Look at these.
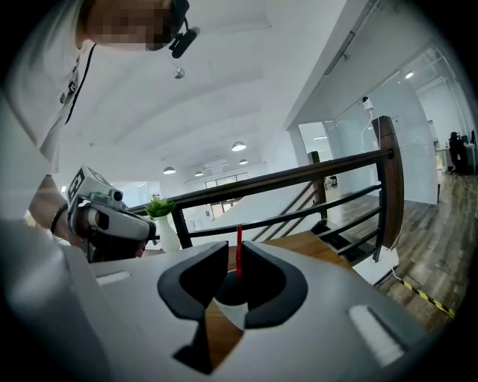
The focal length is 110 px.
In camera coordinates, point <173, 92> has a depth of 2.13 m.
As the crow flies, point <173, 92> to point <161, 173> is 4.65 m.
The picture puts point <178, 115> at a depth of 3.03 m.
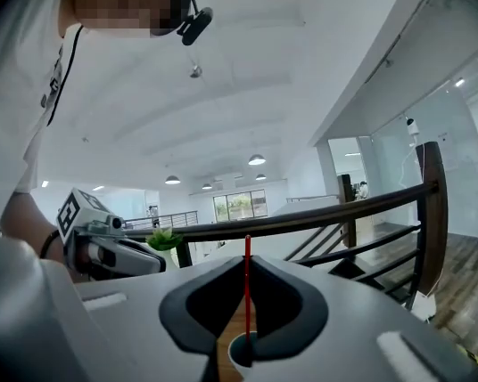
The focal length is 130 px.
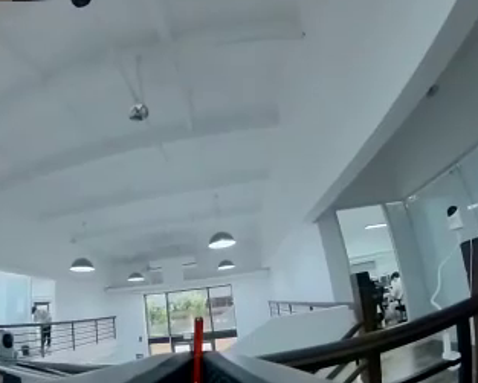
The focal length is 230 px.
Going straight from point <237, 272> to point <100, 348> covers 4.67 m.
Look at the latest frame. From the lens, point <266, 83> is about 2.99 m away.
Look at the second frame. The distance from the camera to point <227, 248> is 2.10 m.
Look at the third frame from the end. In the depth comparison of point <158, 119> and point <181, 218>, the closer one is point <181, 218>.
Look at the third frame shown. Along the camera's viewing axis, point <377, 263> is 6.73 m out.
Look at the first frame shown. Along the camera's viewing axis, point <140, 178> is 4.62 m out.
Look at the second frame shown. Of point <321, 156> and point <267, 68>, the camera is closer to point <267, 68>.
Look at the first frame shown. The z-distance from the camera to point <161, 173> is 5.58 m.
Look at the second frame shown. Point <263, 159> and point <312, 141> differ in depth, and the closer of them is point <312, 141>.
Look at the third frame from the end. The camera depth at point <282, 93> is 1.82 m.
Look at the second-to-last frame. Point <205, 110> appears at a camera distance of 3.23 m.
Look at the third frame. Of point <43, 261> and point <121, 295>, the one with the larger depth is point <121, 295>.
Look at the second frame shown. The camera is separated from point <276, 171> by 6.31 m.
